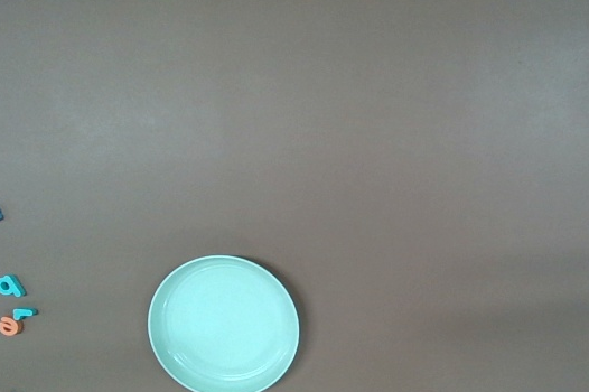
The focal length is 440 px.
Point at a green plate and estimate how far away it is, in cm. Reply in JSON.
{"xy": [223, 326], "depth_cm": 58.7}
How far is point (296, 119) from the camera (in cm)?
54.6
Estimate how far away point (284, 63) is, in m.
0.533
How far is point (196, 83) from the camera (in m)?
0.535
